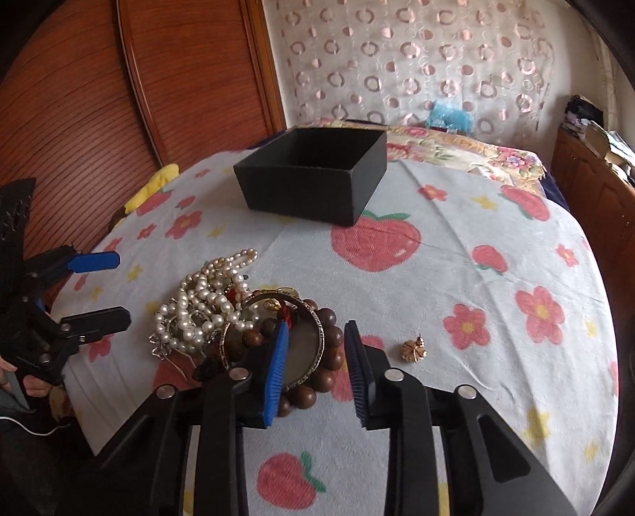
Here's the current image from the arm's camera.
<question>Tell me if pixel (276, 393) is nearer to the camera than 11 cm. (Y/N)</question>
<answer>Y</answer>
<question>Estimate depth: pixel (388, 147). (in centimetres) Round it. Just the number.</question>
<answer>104</answer>
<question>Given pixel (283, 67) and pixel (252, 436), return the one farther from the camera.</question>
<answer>pixel (283, 67)</answer>
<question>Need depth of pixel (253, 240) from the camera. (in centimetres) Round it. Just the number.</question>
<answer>23</answer>
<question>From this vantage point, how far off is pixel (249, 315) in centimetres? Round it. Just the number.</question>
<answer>15</answer>
